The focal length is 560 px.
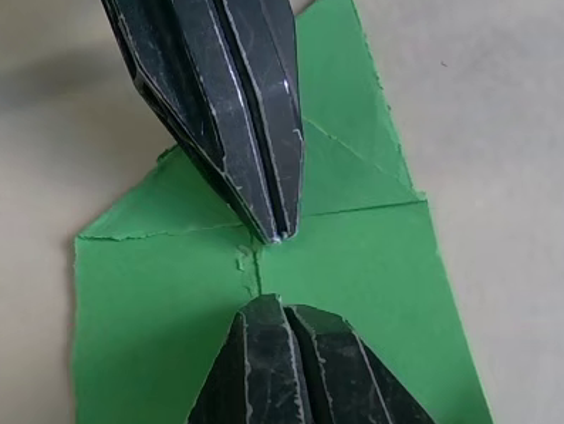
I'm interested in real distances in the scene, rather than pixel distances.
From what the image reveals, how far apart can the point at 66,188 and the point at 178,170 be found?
24 millimetres

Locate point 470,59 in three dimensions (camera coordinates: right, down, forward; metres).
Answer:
(0.044, -0.036, 0.136)

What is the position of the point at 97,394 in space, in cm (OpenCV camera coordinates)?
(-3.3, 3.3, 9.6)

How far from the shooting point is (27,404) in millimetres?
95

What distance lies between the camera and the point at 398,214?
114 millimetres

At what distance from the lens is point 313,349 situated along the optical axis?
0.253 feet

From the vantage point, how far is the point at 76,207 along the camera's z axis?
11.4cm

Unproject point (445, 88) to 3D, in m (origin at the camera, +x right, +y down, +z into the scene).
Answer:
(0.037, -0.028, 0.131)

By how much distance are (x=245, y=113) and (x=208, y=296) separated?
1.38 inches

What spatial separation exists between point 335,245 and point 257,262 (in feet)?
0.052

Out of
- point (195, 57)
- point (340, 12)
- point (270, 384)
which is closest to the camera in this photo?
point (270, 384)

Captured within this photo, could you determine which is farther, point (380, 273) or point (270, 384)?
point (380, 273)

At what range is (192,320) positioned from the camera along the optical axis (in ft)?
0.340

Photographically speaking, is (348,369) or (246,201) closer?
(348,369)

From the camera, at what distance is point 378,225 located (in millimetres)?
113

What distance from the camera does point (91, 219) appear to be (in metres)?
0.113

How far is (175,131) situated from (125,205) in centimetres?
2.0

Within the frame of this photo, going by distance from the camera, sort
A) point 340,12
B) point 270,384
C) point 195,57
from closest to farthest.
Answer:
point 270,384, point 195,57, point 340,12

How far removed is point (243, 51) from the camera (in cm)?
10.2

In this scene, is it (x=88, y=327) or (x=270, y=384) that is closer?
(x=270, y=384)

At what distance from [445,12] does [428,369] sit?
9.1 centimetres

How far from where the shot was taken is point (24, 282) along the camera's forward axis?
0.349ft
